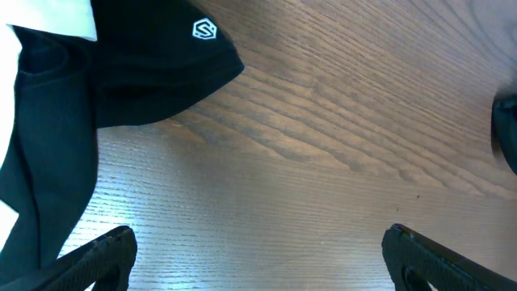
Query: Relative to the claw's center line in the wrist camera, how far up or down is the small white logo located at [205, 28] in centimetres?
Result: 6.5 cm up
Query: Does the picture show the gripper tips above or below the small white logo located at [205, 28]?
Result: below
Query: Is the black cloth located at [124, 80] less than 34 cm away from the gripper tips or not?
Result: yes
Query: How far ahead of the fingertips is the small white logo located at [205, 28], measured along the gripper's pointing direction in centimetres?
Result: 14.0 cm
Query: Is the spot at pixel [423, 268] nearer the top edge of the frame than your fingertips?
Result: no
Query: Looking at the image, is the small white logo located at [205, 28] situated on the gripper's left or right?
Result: left
